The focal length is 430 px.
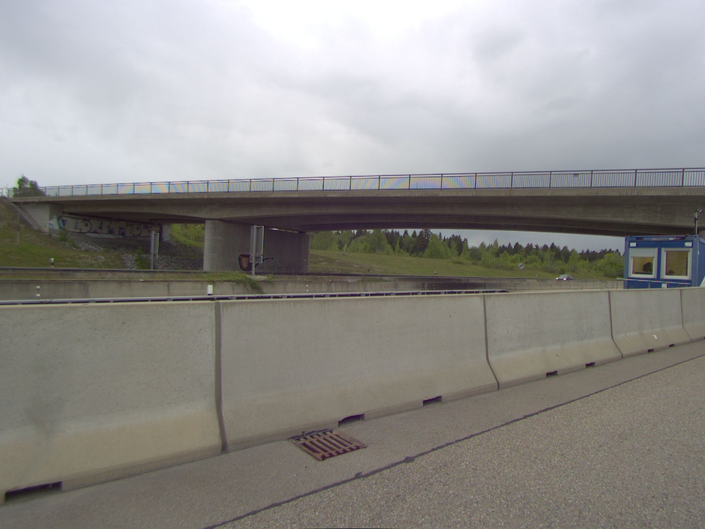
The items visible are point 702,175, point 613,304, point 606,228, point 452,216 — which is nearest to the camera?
point 613,304

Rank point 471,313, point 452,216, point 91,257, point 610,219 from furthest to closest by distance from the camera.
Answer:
point 91,257, point 452,216, point 610,219, point 471,313

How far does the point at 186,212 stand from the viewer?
45286 millimetres

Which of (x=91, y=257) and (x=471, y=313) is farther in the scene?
(x=91, y=257)

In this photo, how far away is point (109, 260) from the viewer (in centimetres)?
4447

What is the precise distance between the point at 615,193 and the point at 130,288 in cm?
2907

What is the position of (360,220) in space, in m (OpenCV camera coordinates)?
(0.79, -4.21, 42.84)

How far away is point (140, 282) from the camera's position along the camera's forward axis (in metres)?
20.4

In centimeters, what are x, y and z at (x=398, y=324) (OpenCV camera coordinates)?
(50, 63, 474)

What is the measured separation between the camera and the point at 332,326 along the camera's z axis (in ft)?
14.0

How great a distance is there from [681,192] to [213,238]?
3808 centimetres

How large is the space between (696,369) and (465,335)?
13.7 feet

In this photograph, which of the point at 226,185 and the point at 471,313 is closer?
the point at 471,313

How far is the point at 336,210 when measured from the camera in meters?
38.2

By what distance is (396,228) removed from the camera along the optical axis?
156 feet

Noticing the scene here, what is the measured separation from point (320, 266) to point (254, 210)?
22198 mm

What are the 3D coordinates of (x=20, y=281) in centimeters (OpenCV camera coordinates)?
(-1315, 64, 1729)

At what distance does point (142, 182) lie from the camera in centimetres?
4501

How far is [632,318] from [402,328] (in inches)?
232

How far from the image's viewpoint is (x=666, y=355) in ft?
25.7

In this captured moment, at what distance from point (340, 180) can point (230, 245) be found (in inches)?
599

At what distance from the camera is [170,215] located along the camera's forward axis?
53092 millimetres

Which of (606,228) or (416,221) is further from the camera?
(416,221)
